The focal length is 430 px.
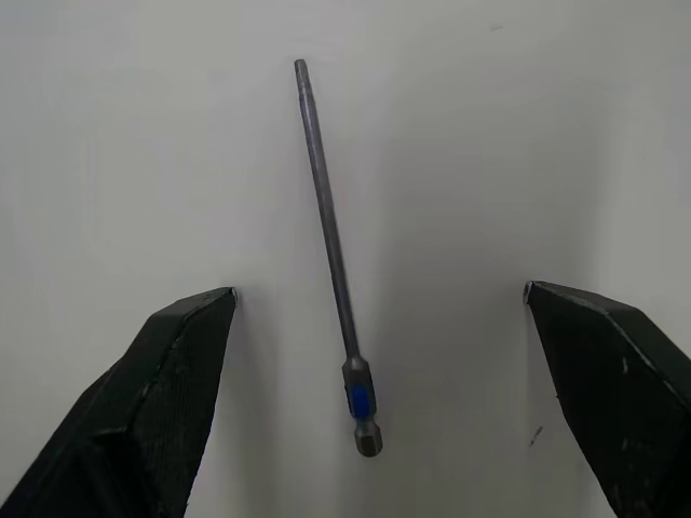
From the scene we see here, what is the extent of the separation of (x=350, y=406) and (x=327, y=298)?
27 millimetres

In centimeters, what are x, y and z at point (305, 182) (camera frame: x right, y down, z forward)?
(-0.9, -1.8, 10.4)

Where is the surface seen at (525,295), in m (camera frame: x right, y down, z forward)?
(0.045, 0.010, 0.105)

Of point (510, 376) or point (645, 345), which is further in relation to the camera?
point (510, 376)

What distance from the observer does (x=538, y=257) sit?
0.344 feet

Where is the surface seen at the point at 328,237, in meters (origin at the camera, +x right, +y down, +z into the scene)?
(-0.003, -0.005, 0.104)

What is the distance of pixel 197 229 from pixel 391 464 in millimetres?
79

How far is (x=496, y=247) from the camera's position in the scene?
105 millimetres

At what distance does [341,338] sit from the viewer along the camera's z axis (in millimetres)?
108

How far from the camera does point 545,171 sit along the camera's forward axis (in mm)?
102

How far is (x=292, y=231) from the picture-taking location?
106 millimetres

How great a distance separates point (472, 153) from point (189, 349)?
76 mm

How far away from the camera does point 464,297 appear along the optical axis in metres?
0.107

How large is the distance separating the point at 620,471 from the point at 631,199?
6.5 centimetres

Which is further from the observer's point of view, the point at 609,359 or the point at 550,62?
the point at 550,62

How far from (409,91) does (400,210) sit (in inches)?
1.11

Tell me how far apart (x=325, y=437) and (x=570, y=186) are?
0.290 ft

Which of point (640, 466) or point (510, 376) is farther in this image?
point (510, 376)

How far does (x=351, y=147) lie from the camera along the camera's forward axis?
10.2 centimetres

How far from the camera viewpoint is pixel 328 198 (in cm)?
10.3

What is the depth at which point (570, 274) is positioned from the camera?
0.345 feet
